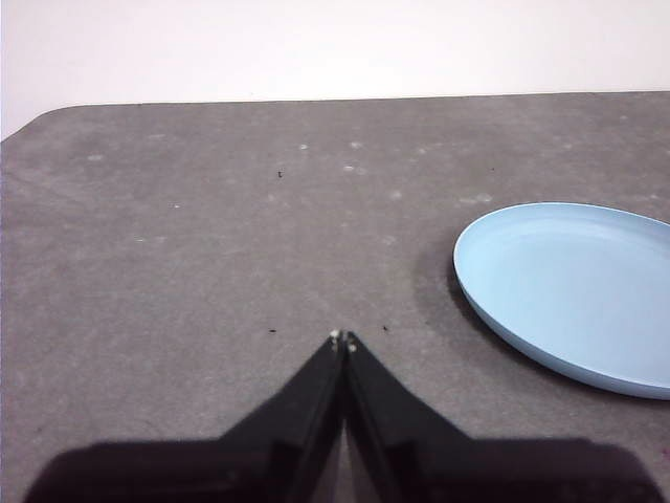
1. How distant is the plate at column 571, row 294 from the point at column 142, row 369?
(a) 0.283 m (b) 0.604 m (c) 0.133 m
a
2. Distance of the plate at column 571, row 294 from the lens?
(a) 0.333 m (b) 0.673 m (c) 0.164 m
a
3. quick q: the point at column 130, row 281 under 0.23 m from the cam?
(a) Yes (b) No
b
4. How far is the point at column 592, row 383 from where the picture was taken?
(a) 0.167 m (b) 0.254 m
b
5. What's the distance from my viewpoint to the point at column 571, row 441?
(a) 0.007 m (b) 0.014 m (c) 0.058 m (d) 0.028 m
c
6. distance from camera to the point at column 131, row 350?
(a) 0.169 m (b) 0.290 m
b
